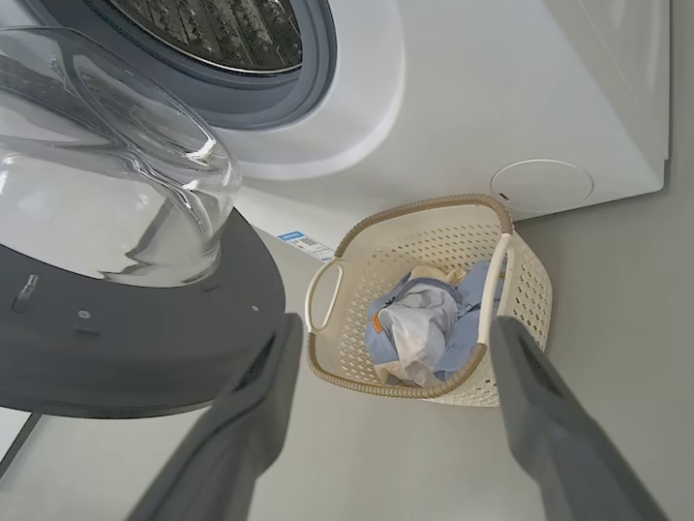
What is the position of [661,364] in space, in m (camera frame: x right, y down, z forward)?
(0.283, 0.094, 0.414)

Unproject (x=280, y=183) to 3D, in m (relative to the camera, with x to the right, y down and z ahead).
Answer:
(-0.090, -0.105, 0.659)

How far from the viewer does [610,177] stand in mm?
452

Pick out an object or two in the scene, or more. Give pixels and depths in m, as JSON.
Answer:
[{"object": "basket", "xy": [527, 291], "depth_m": 0.444}]

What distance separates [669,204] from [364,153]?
0.325 meters

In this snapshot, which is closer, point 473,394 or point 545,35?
point 545,35

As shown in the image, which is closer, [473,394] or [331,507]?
[473,394]

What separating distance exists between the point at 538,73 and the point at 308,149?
0.985 feet

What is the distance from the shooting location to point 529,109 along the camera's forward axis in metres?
0.400

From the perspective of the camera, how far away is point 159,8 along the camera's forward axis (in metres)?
0.584

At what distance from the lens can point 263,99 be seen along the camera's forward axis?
1.816 feet

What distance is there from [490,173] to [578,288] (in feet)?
0.518

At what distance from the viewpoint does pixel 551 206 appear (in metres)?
0.526

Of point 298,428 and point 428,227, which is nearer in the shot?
point 428,227

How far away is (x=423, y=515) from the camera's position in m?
0.532

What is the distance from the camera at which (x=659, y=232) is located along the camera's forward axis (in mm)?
465

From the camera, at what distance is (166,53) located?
0.584 meters

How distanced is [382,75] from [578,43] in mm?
166
